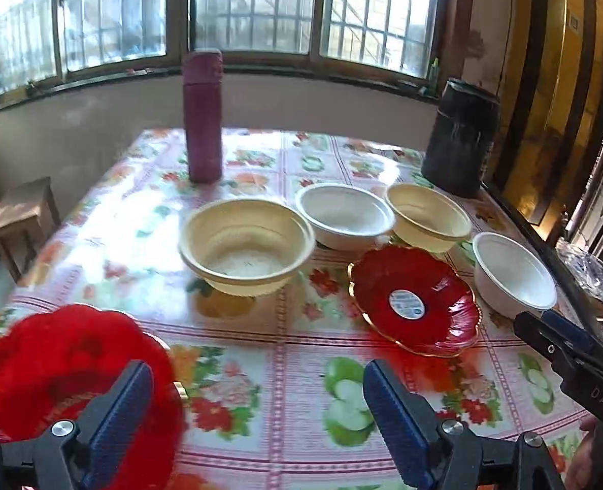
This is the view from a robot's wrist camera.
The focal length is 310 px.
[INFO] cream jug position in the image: not in the image
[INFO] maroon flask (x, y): (202, 118)
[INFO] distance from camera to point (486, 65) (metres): 1.212
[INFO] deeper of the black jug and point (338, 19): point (338, 19)
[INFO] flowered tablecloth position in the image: (273, 331)
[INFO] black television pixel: no black television in view
